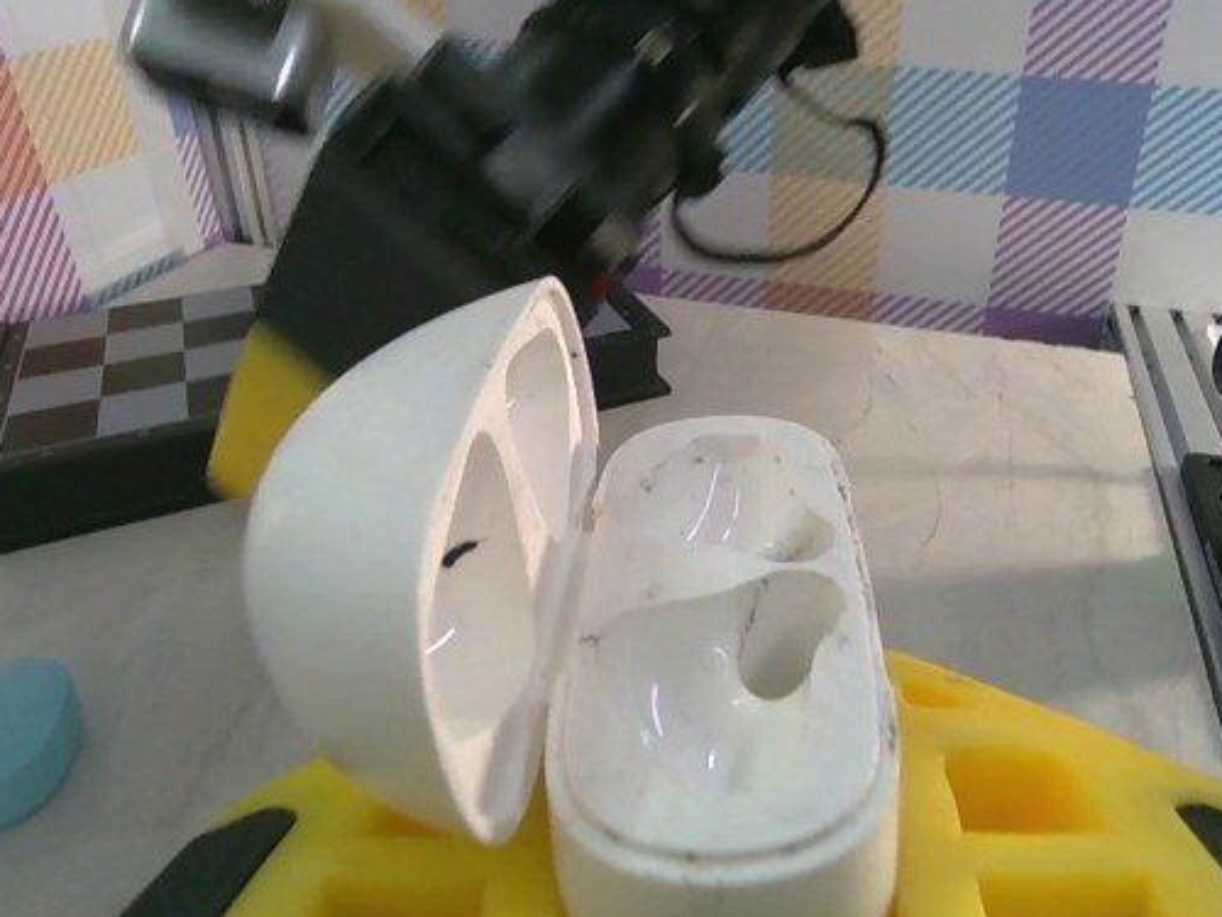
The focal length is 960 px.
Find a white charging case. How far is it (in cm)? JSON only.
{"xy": [475, 622], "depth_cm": 6.0}
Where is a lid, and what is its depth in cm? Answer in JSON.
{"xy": [414, 514], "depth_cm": 5.3}
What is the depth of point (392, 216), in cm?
17.8
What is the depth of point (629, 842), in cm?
4.7
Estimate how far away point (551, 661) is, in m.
0.063
